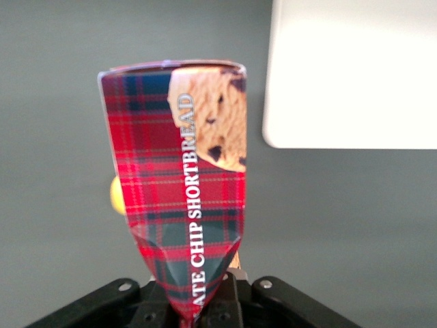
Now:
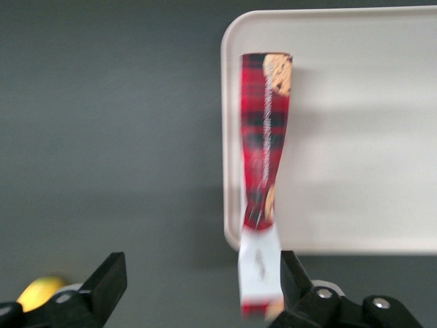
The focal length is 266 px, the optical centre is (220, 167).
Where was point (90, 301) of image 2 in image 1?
on the gripper
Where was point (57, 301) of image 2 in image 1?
on the gripper
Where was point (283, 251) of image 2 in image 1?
on the gripper
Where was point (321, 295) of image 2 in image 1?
on the gripper
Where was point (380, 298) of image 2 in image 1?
on the gripper
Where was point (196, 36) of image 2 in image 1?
out of view
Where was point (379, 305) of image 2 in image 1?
on the gripper
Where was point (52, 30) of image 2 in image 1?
out of view
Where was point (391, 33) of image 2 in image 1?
out of view
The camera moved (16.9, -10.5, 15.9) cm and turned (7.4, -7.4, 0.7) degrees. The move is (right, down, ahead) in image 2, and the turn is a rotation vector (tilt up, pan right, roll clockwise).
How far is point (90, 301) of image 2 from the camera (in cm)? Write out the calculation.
Same point in image 1: it moves with the camera, so can't triangulate
Depth: about 11.1 cm
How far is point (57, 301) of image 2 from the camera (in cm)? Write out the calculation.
Same point in image 1: it moves with the camera, so can't triangulate
Depth: about 10.2 cm
